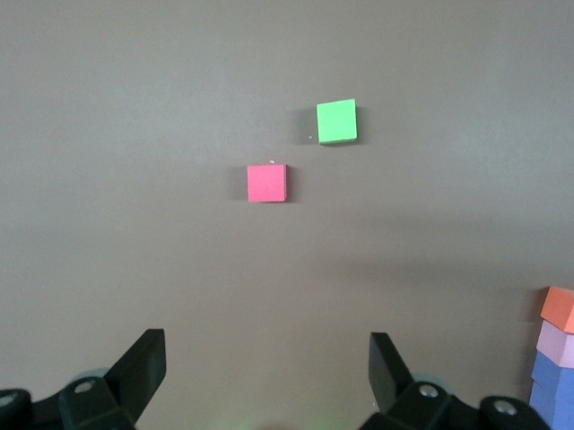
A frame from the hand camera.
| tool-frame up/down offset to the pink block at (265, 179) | 9.0cm up |
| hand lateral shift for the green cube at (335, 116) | 8.2cm right |
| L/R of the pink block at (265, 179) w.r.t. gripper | left |
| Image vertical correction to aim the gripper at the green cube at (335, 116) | up |
